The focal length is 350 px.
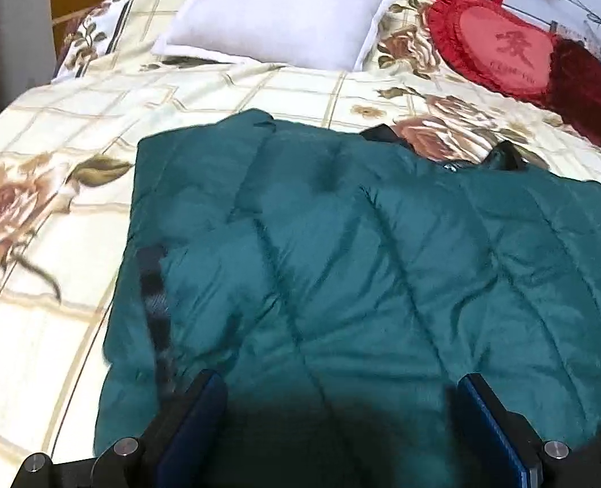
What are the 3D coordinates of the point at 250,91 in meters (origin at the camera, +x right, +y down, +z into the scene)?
(-0.072, -0.210, 0.447)

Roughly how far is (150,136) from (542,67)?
3.333ft

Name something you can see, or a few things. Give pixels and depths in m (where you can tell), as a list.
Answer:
- white pillow (282, 4): 0.546 m
- floral bedspread (3, 238)
- dark green quilted jacket (402, 272)
- red heart cushion (493, 50): 0.740 m
- dark red cushion (590, 90): 0.739 m

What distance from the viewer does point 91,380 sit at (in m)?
0.154

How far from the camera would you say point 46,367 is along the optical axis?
15.5cm

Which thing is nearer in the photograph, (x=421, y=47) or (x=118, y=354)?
(x=118, y=354)

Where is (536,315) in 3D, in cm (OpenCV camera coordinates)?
(9.6, 2.7, 11.8)

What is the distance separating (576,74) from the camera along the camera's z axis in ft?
2.411

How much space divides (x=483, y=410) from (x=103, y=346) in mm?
155

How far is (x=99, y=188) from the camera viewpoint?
275 millimetres

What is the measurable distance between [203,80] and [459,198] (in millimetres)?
431

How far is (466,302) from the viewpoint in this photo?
12.4 centimetres

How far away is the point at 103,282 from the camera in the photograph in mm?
202

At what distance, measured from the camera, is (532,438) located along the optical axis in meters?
0.064

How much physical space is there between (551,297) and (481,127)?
0.402 meters

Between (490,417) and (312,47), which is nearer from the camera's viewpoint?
(490,417)

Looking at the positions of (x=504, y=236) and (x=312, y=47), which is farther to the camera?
(x=312, y=47)

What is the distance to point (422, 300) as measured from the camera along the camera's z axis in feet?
0.412
